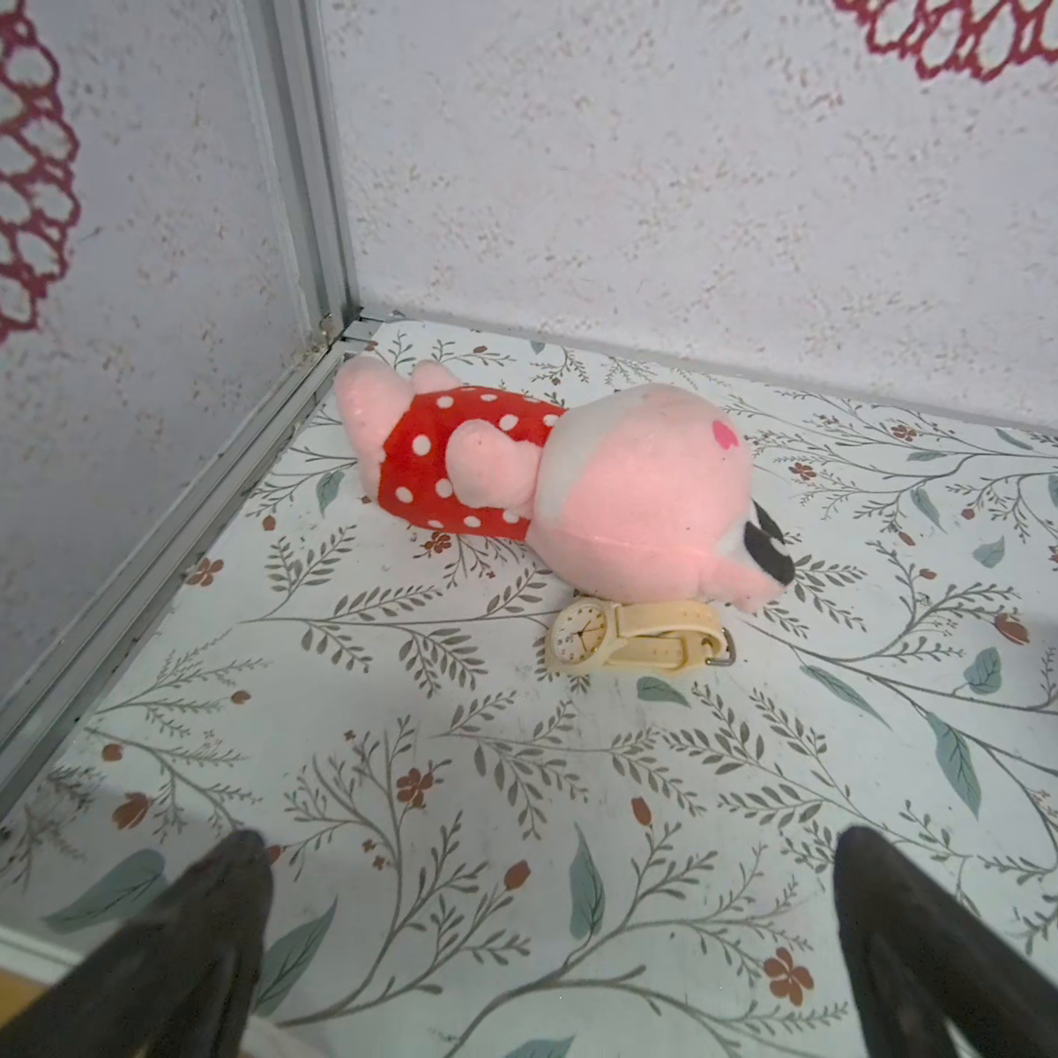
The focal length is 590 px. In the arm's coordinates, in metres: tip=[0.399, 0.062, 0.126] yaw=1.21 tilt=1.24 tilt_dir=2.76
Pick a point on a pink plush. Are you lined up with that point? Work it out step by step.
Pink plush: pixel (589, 478)
Going straight down, the gripper lands at: (531, 1002)
Offset right in the picture ≈ 0.015 m
Offset up in the picture ≈ 0.135 m
Picture right, in the arm's axes = (cos(yaw), sin(yaw)) = (cos(1.21), sin(1.21)) = (0.353, 0.936)
Picture up, in the arm's axes = (-sin(yaw), cos(yaw)) = (-0.936, 0.353)
Move = offset right × picture right + offset up × picture up = 0.015 × (0.353, 0.936) + 0.135 × (-0.936, 0.353) = (-0.121, 0.062) m
New position = tip + move = (0.399, 0.062) + (-0.121, 0.062) = (0.278, 0.124) m
Length of the move = √((-0.121)² + 0.062²) = 0.136 m
Lined up (within 0.02 m)? 0.136 ≥ 0.02, so no
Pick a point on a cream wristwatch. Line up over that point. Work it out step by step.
Cream wristwatch: pixel (633, 632)
Going straight down, the gripper lands at: (531, 1002)
Offset right in the picture ≈ 0.037 m
Offset up in the picture ≈ 0.110 m
Picture right, in the arm's axes = (cos(yaw), sin(yaw)) = (cos(1.21), sin(1.21)) = (0.353, 0.936)
Picture up, in the arm's axes = (-sin(yaw), cos(yaw)) = (-0.936, 0.353)
Move = offset right × picture right + offset up × picture up = 0.037 × (0.353, 0.936) + 0.110 × (-0.936, 0.353) = (-0.090, 0.073) m
New position = tip + move = (0.399, 0.062) + (-0.090, 0.073) = (0.309, 0.135) m
Length of the move = √((-0.090)² + 0.073²) = 0.116 m
Already lined up (within 0.02 m)? 0.116 ≥ 0.02, so no
